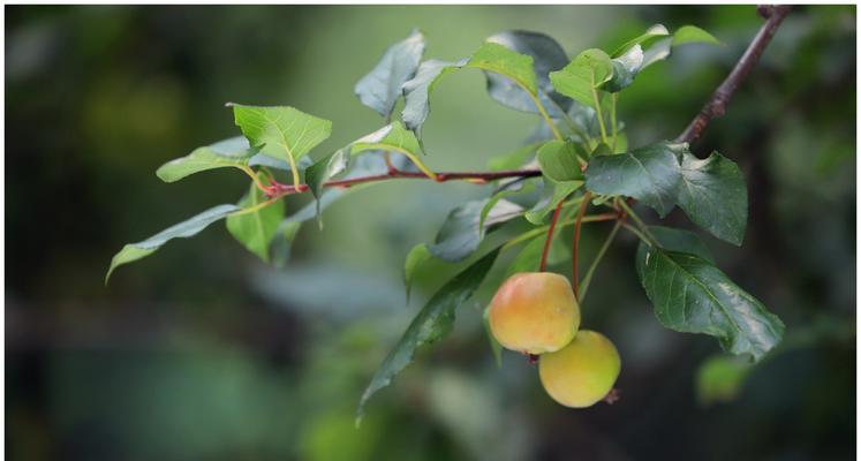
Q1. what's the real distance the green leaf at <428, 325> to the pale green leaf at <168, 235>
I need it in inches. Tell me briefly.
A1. Close to 3.1 inches.

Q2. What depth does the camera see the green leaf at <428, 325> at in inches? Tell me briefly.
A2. 18.0 inches from the camera.

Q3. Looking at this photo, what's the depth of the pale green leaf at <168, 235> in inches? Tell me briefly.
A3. 17.8 inches or so.

